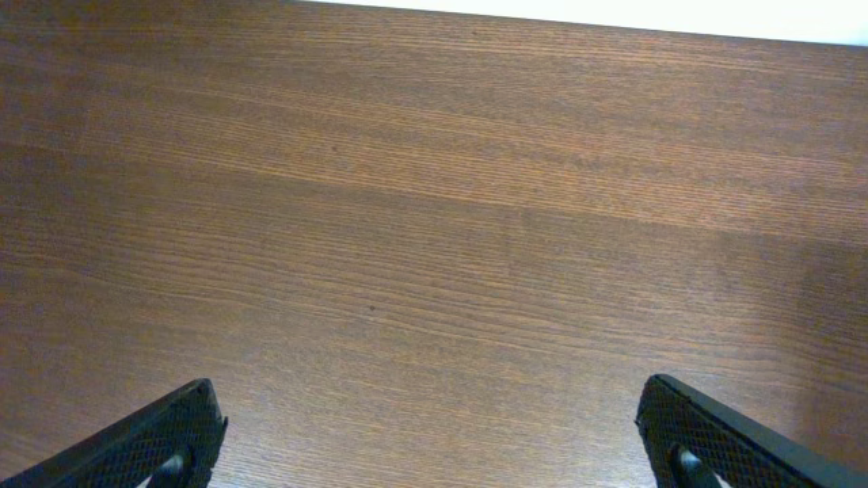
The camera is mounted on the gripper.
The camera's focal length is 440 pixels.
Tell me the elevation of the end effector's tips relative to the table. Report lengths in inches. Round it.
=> 9
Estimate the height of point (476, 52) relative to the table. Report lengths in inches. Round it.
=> 0
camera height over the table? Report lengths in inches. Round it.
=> 13
